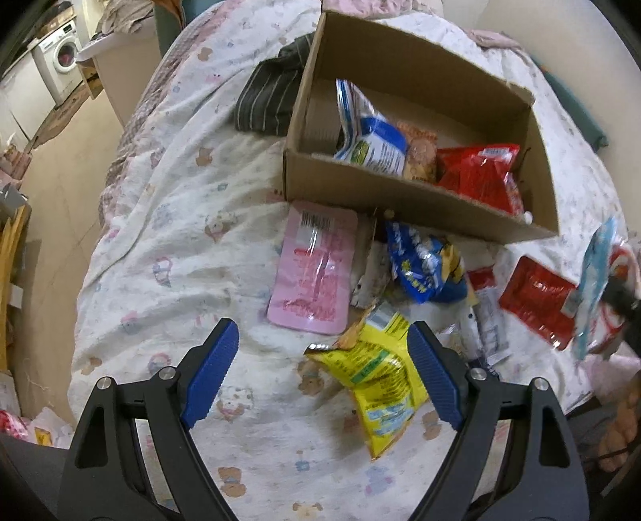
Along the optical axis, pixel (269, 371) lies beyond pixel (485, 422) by 11.5 cm.
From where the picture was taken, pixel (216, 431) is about 13.5 cm away.
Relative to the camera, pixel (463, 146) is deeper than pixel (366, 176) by 12.6 cm.
